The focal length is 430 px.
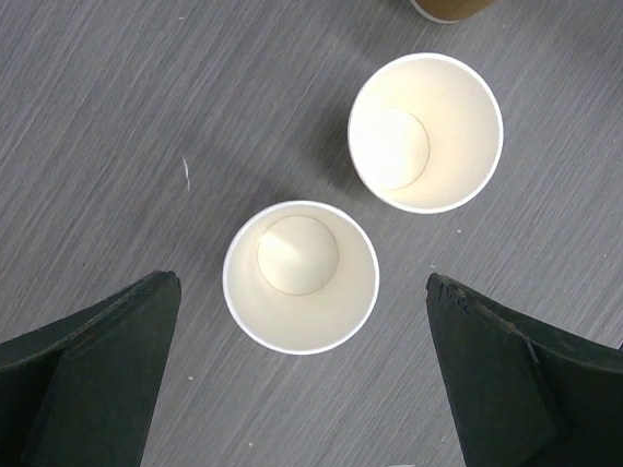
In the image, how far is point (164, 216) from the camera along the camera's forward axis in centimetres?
32.2

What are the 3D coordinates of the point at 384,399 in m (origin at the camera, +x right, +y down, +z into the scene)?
(0.059, 0.135, 0.348)

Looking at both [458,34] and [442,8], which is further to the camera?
[458,34]

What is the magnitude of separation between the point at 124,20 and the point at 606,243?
1.353 feet

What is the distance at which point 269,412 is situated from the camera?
13.48 inches

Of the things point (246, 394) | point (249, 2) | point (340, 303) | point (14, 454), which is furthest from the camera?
point (246, 394)

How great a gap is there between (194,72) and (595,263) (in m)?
0.35

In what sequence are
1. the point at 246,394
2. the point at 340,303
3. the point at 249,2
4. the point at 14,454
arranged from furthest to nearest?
the point at 246,394 → the point at 249,2 → the point at 340,303 → the point at 14,454

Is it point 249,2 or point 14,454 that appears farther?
point 249,2

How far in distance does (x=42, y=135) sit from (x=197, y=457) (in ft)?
0.90

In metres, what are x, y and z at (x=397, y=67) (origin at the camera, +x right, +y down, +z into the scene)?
(0.047, -0.091, 0.233)

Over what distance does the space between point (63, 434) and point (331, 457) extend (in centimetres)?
31.3

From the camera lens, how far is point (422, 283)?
0.34m

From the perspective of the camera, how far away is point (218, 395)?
0.34 m

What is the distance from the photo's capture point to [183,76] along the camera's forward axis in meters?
0.31

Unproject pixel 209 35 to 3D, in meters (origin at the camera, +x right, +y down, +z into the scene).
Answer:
(-0.075, -0.145, 0.311)

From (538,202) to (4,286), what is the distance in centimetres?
41.7

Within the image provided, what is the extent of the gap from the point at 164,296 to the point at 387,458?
0.29 meters

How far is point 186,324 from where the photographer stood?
331 millimetres

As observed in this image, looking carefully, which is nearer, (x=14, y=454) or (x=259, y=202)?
(x=14, y=454)

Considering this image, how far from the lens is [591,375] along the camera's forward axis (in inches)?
2.53

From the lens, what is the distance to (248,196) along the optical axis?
32.5 centimetres

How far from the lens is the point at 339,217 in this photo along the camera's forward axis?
24.5 centimetres
